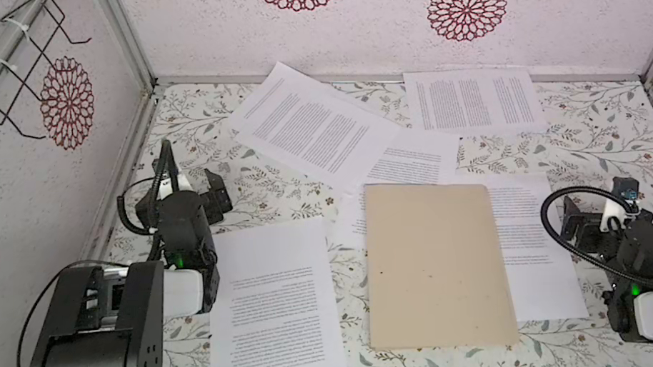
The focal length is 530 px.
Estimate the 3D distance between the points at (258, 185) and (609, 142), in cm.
73.5
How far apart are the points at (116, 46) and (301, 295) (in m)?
0.687
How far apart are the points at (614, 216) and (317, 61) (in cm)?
72.5
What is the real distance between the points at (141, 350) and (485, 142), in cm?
81.2
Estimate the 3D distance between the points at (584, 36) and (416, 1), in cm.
39.8
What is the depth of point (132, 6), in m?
1.118
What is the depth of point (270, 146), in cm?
111.7
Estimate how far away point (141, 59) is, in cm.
121.0
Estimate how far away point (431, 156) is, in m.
1.098
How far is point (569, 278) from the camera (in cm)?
92.1
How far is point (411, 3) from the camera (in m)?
1.135
